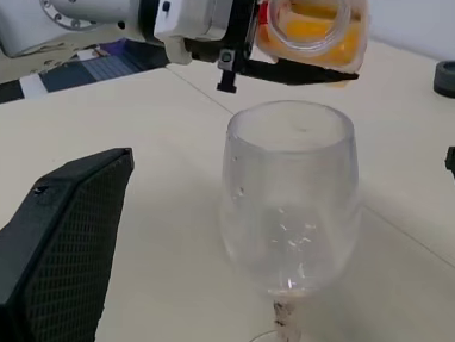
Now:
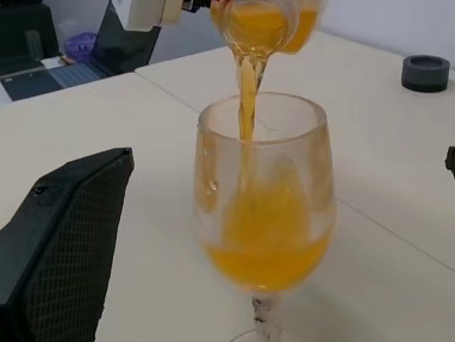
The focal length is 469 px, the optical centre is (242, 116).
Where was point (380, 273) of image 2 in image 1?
[402, 282]
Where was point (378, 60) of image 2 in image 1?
[410, 64]
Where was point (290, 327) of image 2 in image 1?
[309, 330]
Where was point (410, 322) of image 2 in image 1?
[430, 333]
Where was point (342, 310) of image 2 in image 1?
[362, 317]
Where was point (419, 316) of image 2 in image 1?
[440, 327]
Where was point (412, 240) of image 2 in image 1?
[436, 250]
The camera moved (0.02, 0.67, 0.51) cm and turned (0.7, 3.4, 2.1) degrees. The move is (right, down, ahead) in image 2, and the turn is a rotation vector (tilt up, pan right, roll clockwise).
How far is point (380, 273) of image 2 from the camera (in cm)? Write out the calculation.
Same point in image 1: (402, 282)
Lens distortion: small
With the camera's turn undone = (402, 282) rotated by (-0.7, -3.4, -2.1) degrees = (378, 280)
Disparity in y = 280 - 273 = 7 px, too small to triangulate
Estimated depth ≈ 30.6 cm
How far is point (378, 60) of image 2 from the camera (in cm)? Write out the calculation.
Same point in image 1: (410, 64)
Lens distortion: small
With the camera's turn undone = (410, 64) rotated by (-0.7, -3.4, -2.1) degrees = (377, 65)
Disparity in y = 65 - 60 = 5 px, too small to triangulate
Estimated depth ≈ 67.3 cm
